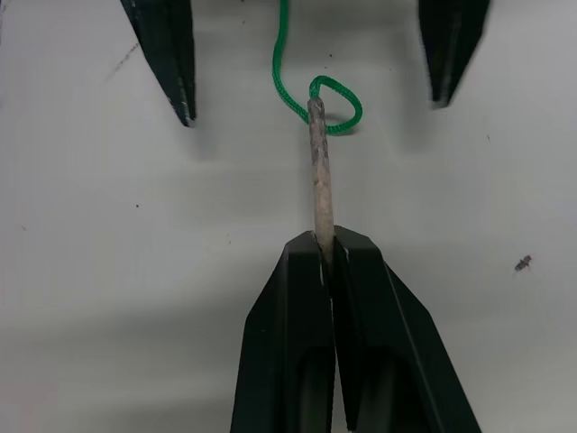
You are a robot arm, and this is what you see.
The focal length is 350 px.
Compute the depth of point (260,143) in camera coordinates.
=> 12.1 cm
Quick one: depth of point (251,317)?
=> 6.8 cm
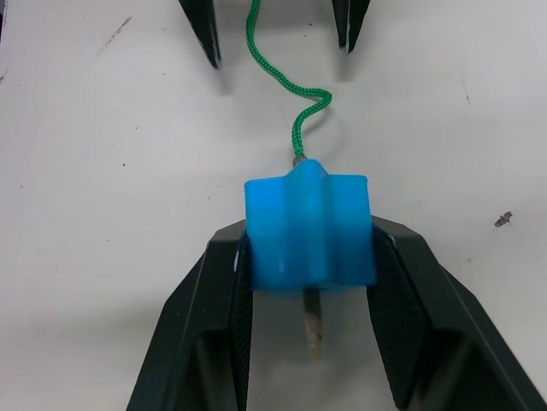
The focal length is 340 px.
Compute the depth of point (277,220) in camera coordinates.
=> 8.2 cm
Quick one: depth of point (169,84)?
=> 12.4 cm
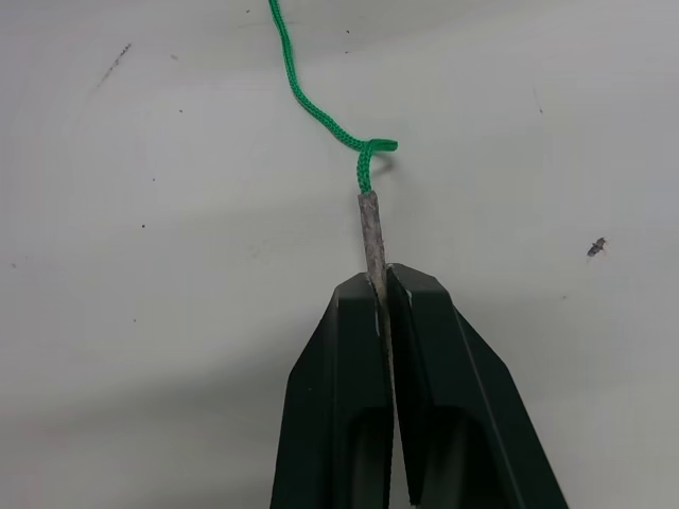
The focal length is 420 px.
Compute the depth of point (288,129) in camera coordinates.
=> 12.5 cm
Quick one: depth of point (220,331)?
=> 10.5 cm
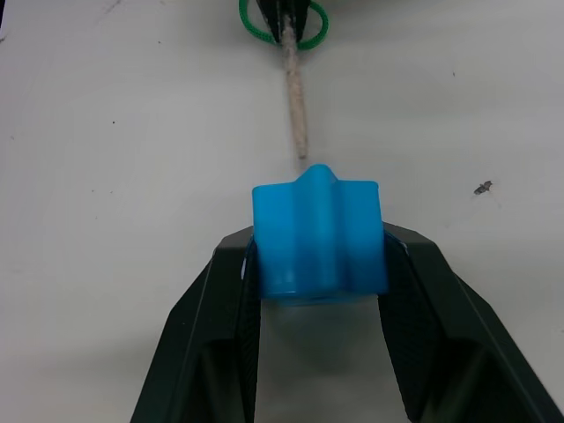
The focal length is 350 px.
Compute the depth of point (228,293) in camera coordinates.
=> 6.5 cm
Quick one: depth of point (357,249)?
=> 7.9 cm
